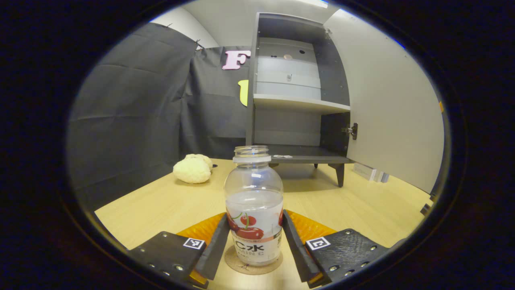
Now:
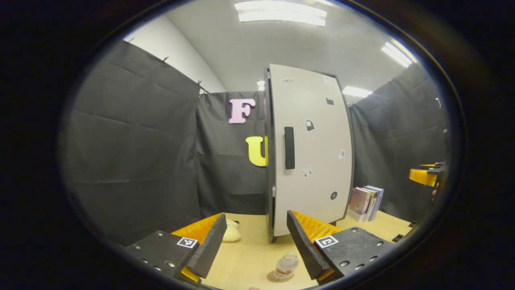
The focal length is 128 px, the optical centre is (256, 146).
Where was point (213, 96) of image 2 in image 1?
[209, 49]
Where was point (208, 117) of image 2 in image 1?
[201, 64]
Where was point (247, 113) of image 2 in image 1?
[242, 61]
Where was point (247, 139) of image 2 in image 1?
[239, 82]
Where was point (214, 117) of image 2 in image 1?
[208, 65]
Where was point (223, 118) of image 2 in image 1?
[217, 65]
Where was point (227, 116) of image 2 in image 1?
[221, 64]
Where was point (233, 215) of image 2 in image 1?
[215, 160]
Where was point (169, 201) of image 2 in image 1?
[146, 141]
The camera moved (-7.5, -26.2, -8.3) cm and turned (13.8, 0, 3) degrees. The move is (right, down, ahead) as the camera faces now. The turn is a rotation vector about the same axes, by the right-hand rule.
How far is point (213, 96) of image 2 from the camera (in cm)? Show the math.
In image 1: (209, 49)
Lens distortion: too large to triangulate
Depth by eye ≈ 116.5 cm
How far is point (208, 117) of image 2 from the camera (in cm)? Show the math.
In image 1: (201, 64)
Lens distortion: too large to triangulate
Depth by eye ≈ 107.4 cm
